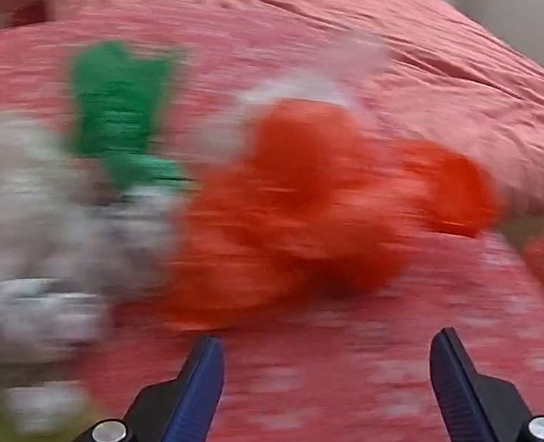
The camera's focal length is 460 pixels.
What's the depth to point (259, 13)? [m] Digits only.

0.456

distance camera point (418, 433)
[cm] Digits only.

16.1

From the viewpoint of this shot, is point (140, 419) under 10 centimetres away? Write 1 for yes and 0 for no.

1

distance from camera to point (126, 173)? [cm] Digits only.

20.5

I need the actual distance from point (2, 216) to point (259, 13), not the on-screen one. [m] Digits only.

0.373

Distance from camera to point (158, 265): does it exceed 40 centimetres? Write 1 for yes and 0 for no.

0

